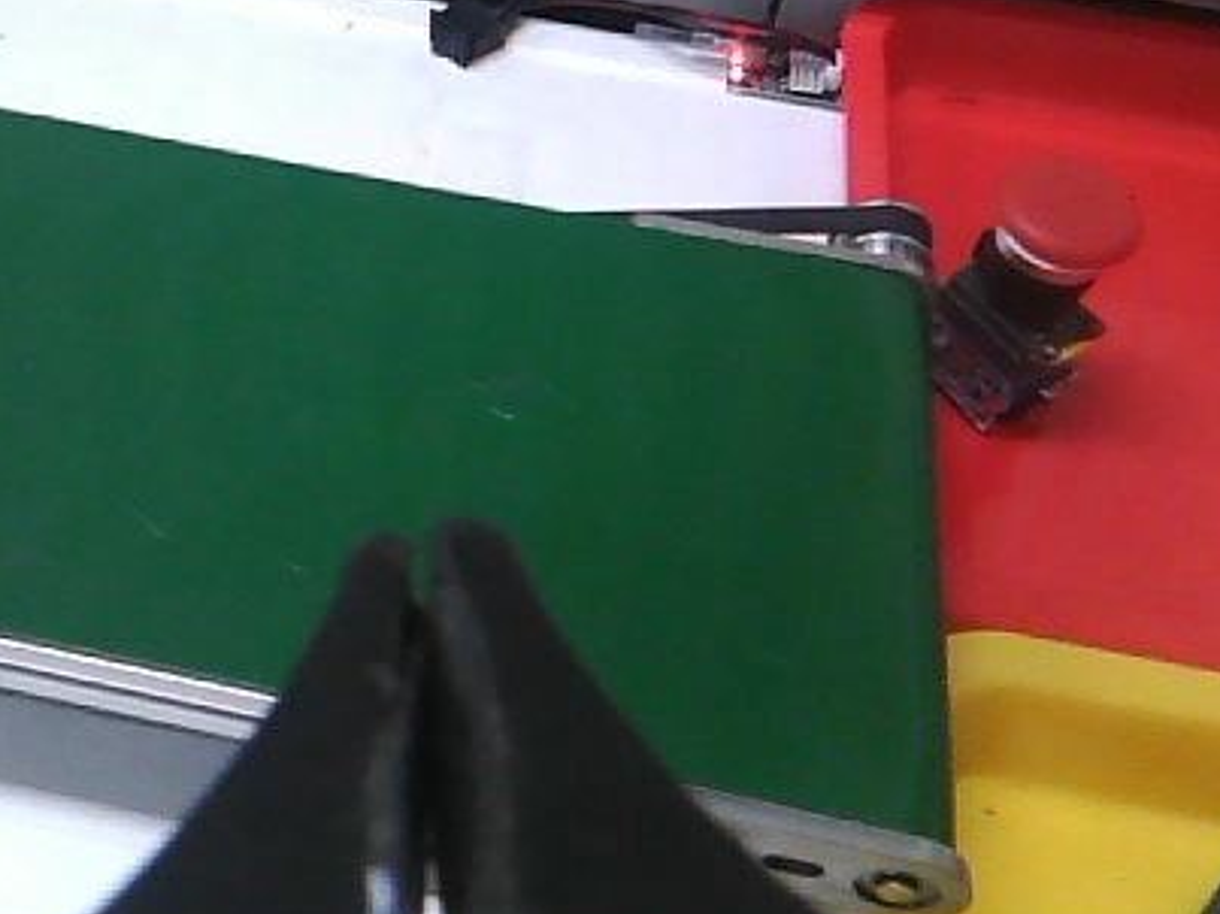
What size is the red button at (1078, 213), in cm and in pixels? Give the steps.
True size ≈ 3.5 cm
Edge pixels: (1000, 213), (1139, 213)
Apparent size = 1139 − 1000 = 139 px
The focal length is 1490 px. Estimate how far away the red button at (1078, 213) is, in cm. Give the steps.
Distance from the camera = focal length × true size / apparent size = 1490 × 3.5 / 139 = 37.5 cm
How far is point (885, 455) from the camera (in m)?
0.34
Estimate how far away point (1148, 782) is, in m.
0.35
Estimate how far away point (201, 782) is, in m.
0.34
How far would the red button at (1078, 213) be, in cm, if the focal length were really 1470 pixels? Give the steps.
Distance from the camera = focal length × true size / apparent size = 1470 × 3.5 / 139 = 37.0 cm
